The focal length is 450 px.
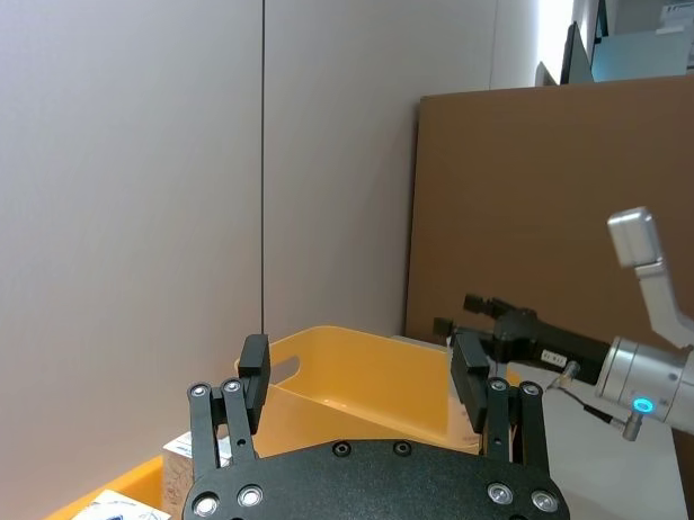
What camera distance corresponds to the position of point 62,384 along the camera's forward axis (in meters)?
0.389

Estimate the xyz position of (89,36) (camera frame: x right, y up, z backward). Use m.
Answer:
(-0.218, 0.190, -0.374)

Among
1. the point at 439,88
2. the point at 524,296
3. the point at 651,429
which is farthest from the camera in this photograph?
the point at 439,88

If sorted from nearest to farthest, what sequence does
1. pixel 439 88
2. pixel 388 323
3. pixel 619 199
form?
pixel 619 199 < pixel 388 323 < pixel 439 88

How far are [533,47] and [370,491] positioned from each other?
1.963 meters

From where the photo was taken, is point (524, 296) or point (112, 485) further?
point (524, 296)

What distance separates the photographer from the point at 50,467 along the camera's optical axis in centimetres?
38.9

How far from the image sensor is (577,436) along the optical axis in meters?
0.613

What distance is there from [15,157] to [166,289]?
183 millimetres

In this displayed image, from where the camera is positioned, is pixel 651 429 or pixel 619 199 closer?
pixel 651 429

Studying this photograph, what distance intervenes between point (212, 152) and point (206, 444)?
1.357 feet

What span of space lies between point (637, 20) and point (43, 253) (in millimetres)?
3169

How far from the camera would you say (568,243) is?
0.793 meters

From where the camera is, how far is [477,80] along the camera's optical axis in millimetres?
1217

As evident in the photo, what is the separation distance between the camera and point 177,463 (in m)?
0.367

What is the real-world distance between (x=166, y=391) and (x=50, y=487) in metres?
0.130

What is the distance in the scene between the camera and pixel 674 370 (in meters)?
0.344

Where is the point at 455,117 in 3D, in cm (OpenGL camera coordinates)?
(21.5, 28.1, -87.7)

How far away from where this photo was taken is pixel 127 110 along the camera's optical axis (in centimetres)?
41.0

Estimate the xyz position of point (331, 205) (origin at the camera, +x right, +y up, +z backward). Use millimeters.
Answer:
(-24, 87, -713)

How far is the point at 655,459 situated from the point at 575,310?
288 mm

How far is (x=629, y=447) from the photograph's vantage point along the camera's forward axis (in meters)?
0.592
